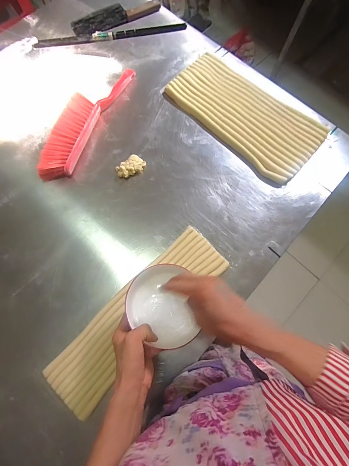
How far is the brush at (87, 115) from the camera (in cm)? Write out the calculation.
Edges: (127, 69), (56, 179)
True size parallel to the image plane ~ 34.4 cm
Size in the image = sqrt((127 - 56)**2 + (179 - 69)**2) = 131 px
Focal length ~ 250 px
Depth = focal length * true size / size in the image = 250 * 34.4 / 131 = 65.6 cm
